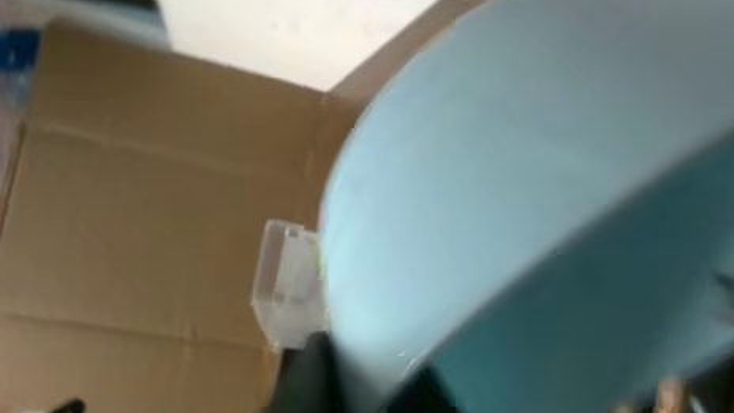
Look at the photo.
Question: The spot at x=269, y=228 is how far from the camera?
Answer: 80.7 cm

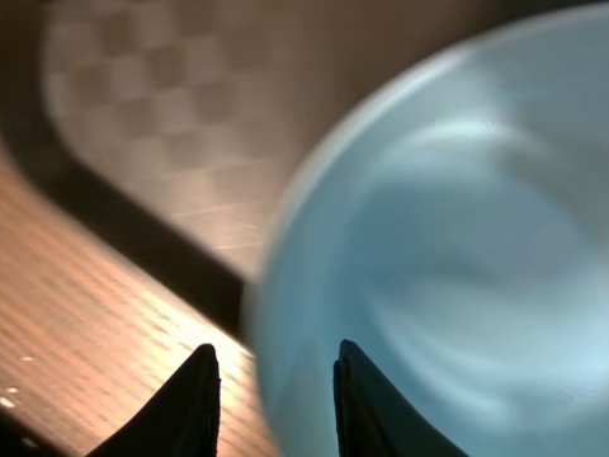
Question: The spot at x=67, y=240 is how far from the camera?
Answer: 13.5 cm

